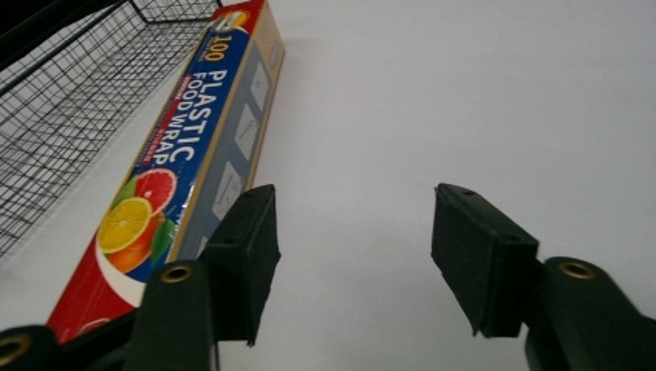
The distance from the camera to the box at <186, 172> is 0.179 m.
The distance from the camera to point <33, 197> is 0.289 m.
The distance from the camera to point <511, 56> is 0.261 m.
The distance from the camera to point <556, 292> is 0.060 m.
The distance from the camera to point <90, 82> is 0.408 m.
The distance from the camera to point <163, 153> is 0.192 m.
